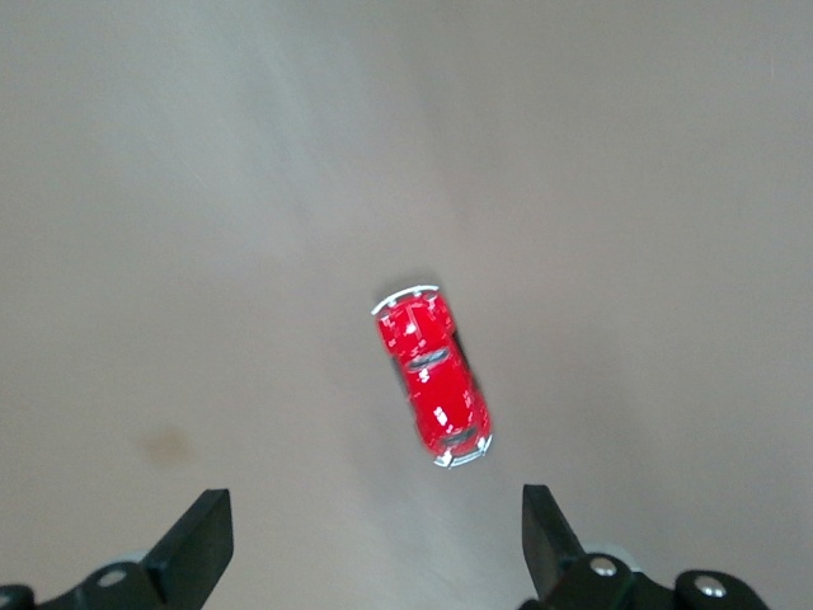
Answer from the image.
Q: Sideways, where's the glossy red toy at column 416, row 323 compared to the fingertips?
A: Right 0.5 in.
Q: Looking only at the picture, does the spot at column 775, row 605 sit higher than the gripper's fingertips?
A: No.
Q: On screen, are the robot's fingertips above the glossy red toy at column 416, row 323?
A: No.
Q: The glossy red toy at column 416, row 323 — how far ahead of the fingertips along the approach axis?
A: 5.6 in.
